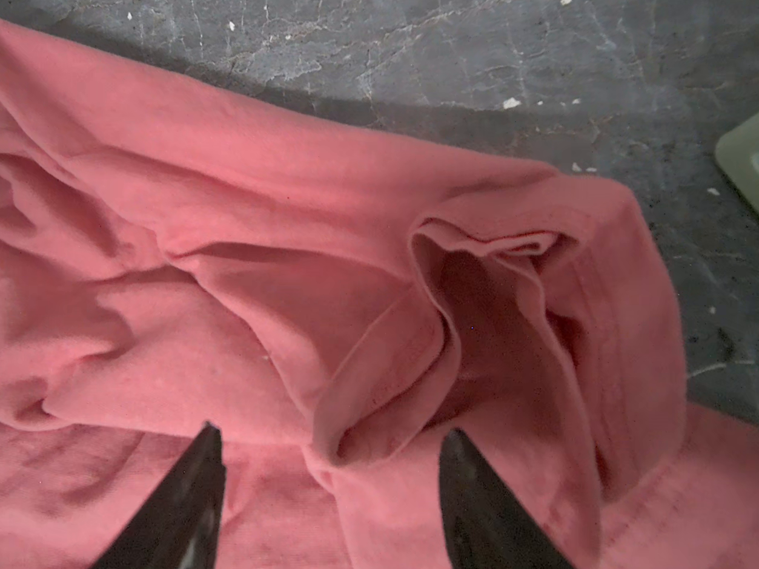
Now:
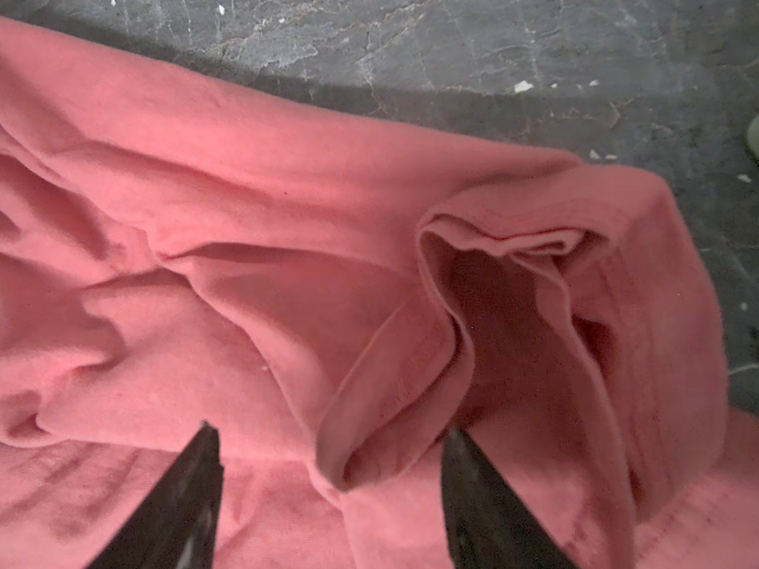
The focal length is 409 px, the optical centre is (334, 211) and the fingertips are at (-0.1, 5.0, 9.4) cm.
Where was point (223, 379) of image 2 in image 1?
[226, 366]
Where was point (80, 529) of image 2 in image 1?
[82, 508]
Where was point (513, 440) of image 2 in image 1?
[496, 429]
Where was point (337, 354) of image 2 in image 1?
[334, 346]
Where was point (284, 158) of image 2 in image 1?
[287, 165]
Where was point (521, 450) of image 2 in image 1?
[503, 438]
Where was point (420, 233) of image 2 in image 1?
[411, 235]
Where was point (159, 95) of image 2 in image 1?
[172, 104]
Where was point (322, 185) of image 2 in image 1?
[323, 190]
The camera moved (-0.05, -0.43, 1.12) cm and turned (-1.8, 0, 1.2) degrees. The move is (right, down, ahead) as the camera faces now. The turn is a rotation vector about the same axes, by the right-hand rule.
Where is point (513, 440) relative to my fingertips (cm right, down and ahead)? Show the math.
Same point in image 1: (496, 429)
Lens distortion: small
With the camera's turn undone = (496, 429) rotated by (1.8, 0, -1.2) degrees = (498, 409)
Parallax in y = 409 − 440 = -31 px
Pixels from centre = 409 − 211 = 198 px
Depth = (focal length × move down − pixels from centre × move ahead) ÷ parallax = (409 × (-0.43) − 198 × 1.12) ÷ (-31) = (-175.87 − 221.76) ÷ (-31) = -397.63 ÷ (-31) = 12.8 cm
Right of the camera ≈ 5.6 cm
Down from the camera ≈ 6.7 cm
From the fingertips = (right, down, depth) − fingertips = (5.6, 6.7, 12.8) − (-0.1, 5.0, 9.4) = (5.7, 1.7, 3.4) cm
Between the fingers? no
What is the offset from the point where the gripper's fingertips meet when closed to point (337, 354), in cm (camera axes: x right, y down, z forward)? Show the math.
Same point in image 1: (334, 346)
Lens distortion: small
With the camera's turn undone = (334, 346) rotated by (1.8, 0, -1.2) degrees = (337, 332)
Parallax in y = 332 − 354 = -22 px
Pixels from centre = 332 − 211 = 121 px
Depth = (focal length × move down − pixels from centre × move ahead) ÷ parallax = (409 × (-0.43) − 121 × 1.12) ÷ (-22) = (-175.87 − 135.52) ÷ (-22) = -311.39 ÷ (-22) = 14.2 cm
Right of the camera ≈ 0.1 cm
Down from the camera ≈ 4.6 cm
From the fingertips = (right, down, depth) − fingertips = (0.1, 4.6, 14.2) − (-0.1, 5.0, 9.4) = (0.2, -0.4, 4.8) cm
Between the fingers? no
